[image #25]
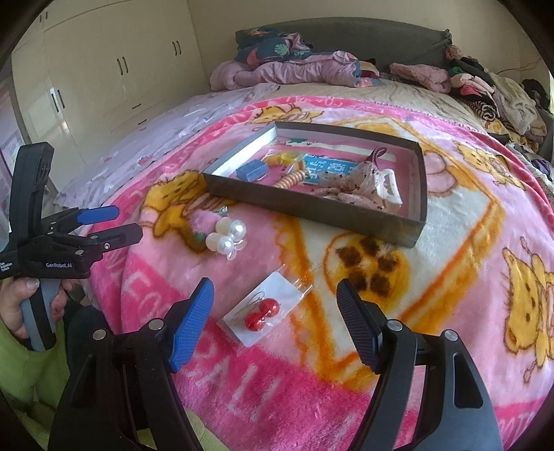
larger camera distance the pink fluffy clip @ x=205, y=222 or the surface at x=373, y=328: the pink fluffy clip @ x=205, y=222
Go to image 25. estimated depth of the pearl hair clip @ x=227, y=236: 22.7 cm
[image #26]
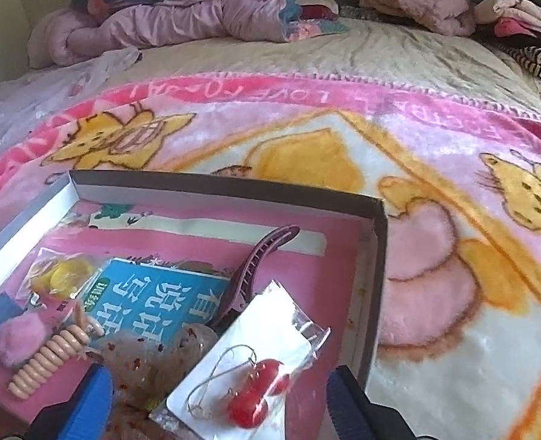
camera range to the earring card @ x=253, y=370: 14.9 cm
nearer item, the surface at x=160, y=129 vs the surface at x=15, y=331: the surface at x=15, y=331
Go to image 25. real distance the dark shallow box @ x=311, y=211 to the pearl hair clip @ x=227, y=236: 9.8 cm
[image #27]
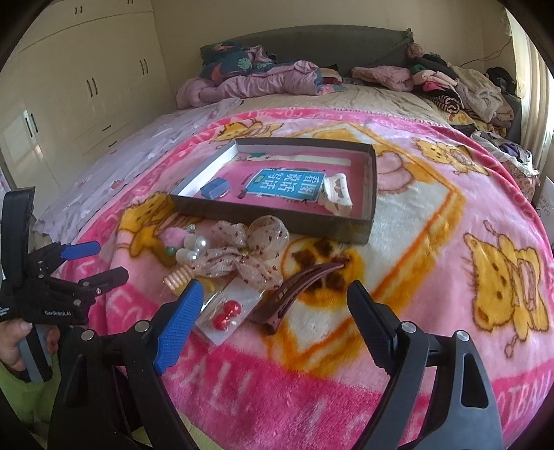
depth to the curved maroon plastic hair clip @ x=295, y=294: 18.7 cm
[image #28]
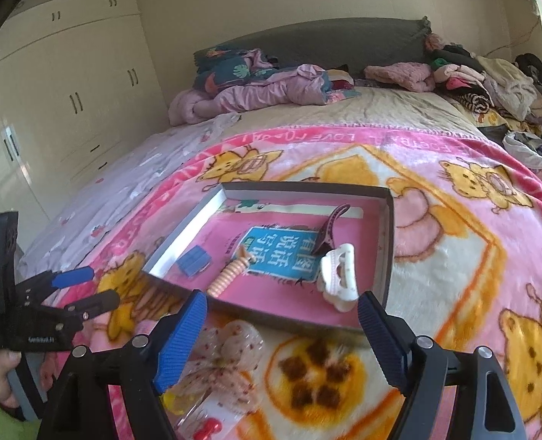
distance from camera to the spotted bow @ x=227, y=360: 18.1 cm
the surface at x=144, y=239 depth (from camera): 42.2 cm
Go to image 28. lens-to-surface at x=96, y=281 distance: 36.2 cm
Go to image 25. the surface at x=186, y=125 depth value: 68.8 cm
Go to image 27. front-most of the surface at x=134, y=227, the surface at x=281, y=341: the surface at x=281, y=341
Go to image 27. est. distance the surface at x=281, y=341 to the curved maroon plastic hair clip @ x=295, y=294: 4.7 cm
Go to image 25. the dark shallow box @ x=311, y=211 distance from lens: 24.0 cm
